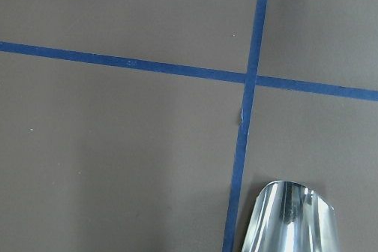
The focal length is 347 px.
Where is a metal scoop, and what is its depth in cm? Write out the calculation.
Pixel: (289, 224)
Endpoints: (248, 223), (335, 223)
Apparent size = 335 − 248 = 87 px
Real size ≈ 8.2 cm
Distance from the camera = focal length × real size / apparent size = 347 × 8.2 / 87 = 32.7 cm
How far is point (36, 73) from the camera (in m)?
0.359
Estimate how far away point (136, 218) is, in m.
0.349
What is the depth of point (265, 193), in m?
0.334
